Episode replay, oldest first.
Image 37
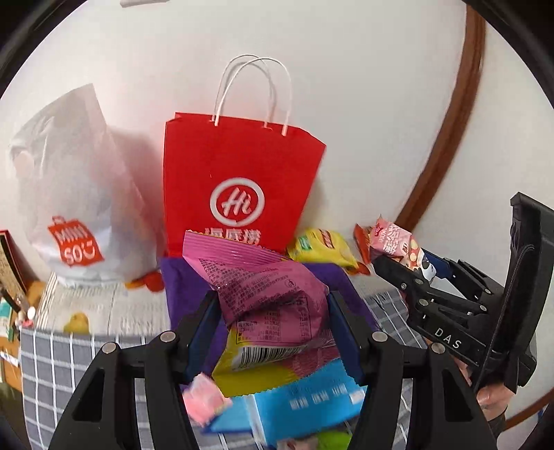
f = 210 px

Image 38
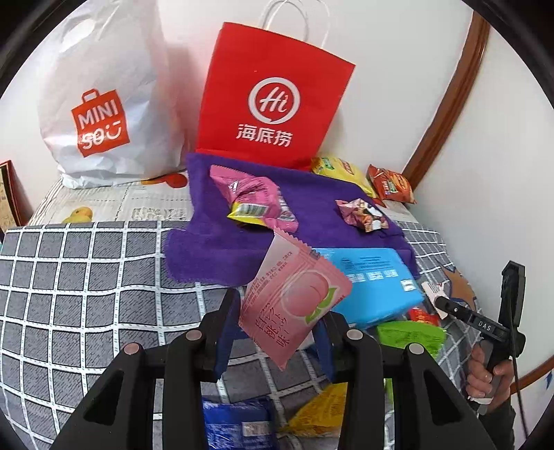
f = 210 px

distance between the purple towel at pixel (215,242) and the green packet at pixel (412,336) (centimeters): 20.6
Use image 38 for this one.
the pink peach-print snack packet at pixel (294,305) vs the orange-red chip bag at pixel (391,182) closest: pink peach-print snack packet
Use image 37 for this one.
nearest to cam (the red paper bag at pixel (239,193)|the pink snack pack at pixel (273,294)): pink snack pack
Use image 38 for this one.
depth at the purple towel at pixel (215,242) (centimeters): 19.7
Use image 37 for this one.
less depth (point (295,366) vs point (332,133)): point (295,366)
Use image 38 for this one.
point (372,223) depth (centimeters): 31.2
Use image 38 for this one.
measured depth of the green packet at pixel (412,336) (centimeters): 14.9
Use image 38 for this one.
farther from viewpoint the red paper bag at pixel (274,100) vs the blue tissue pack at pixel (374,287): red paper bag
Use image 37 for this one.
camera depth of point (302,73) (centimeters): 28.7
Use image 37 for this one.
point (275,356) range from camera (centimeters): 9.4
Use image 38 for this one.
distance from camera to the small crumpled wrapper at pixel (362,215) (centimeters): 31.9
